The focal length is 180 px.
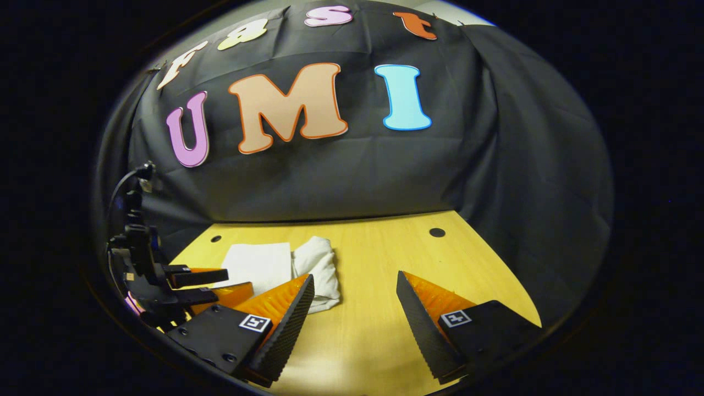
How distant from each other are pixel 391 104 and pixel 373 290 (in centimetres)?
60.8

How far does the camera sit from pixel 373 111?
19.37 inches

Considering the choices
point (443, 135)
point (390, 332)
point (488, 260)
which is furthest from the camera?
point (443, 135)

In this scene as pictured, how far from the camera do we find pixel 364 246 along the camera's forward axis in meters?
0.530

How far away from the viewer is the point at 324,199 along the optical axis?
619 mm

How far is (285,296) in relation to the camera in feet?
0.345

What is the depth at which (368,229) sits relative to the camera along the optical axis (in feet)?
2.015

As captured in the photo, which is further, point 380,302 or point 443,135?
point 443,135

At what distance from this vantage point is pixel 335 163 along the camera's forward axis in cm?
56.2

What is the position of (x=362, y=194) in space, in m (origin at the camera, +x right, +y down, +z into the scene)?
(0.032, -0.029, 0.612)

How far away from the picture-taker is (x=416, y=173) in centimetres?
57.1

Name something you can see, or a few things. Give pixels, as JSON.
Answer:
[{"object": "trousers", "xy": [318, 265]}]

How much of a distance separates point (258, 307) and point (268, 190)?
0.576 m

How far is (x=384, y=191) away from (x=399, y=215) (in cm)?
14.5

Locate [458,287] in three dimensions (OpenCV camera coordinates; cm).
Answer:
(25.5, 23.5, 32.4)

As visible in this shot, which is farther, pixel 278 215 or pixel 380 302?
pixel 278 215

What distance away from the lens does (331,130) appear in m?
0.516

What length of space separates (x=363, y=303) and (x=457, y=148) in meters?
0.624
